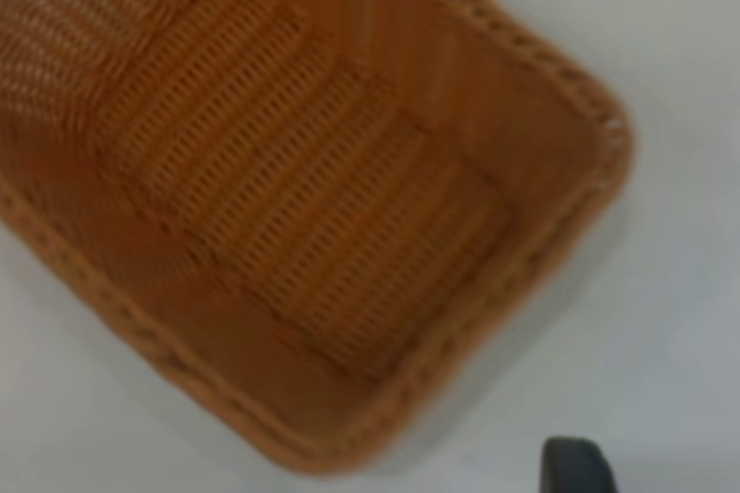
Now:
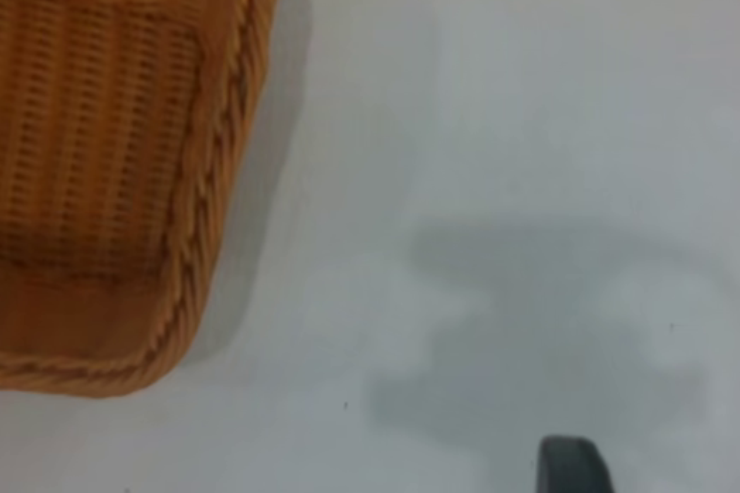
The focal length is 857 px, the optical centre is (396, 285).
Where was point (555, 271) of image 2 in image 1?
[646, 276]
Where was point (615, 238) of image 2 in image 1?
[698, 231]
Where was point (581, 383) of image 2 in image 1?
[702, 382]
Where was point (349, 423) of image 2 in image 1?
[470, 466]
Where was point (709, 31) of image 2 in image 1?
[738, 26]
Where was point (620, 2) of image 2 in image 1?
[644, 23]
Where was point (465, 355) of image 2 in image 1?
[573, 376]
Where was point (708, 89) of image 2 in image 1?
out of view
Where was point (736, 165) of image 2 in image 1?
out of view
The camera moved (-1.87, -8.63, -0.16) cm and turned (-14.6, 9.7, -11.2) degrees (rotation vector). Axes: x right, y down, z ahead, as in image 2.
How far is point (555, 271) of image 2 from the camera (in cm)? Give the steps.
In image 1: (646, 276)
Lens distortion: small
With the camera's turn undone = (646, 276) rotated by (14.6, -9.7, 11.2) degrees = (518, 93)
Disparity in y = 93 - 271 = -178 px
Pixels from centre = 93 - 285 = -192 px
Depth = (focal length * move down - pixels from centre * move ahead) / disparity = (857 * (-8.63) - (-192) * (-0.16)) / (-178) = (-7395.91 - 30.72) / (-178) = -7426.63 / (-178) = 41.7 cm
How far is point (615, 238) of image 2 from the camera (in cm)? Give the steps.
In image 1: (698, 231)
Lens distortion: small
With the camera's turn undone = (698, 231) rotated by (14.6, -9.7, 11.2) degrees = (578, 59)
Disparity in y = 59 - 238 = -179 px
Pixels from centre = 59 - 285 = -226 px
Depth = (focal length * move down - pixels from centre * move ahead) / disparity = (857 * (-8.63) - (-226) * (-0.16)) / (-179) = (-7395.91 - 36.16) / (-179) = -7432.07 / (-179) = 41.5 cm
